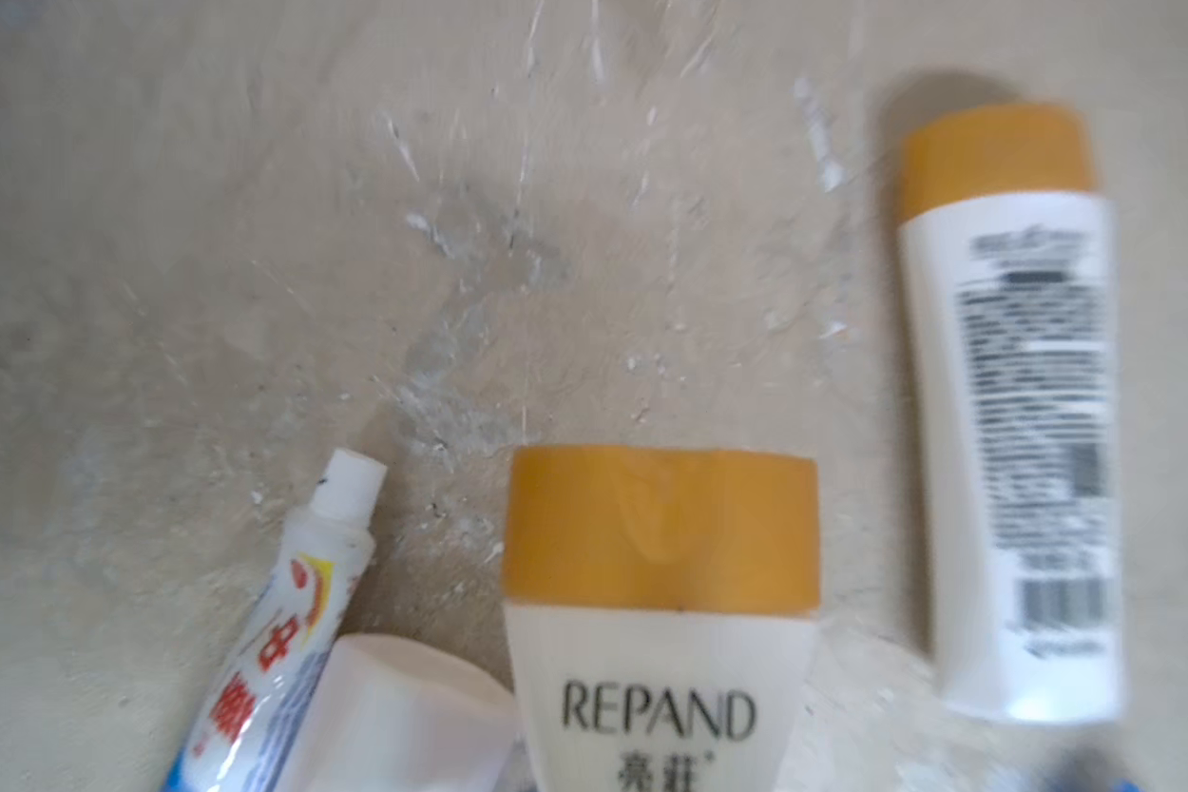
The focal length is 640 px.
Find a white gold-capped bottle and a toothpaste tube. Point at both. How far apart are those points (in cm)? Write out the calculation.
White gold-capped bottle: at (661, 655), depth ≈ 6.8 cm
Toothpaste tube: at (253, 718), depth ≈ 12.2 cm
Gap across the image ≈ 8.0 cm
Depth gap = 12.2 - 6.8 = 5.4 cm
Straight-line distance = sqrt(gap across the image^2 + depth gap^2) = sqrt(8.0^2 + 5.4^2) = 9.7 cm
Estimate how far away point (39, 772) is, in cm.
13.8
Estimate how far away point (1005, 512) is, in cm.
12.8
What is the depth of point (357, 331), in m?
0.143
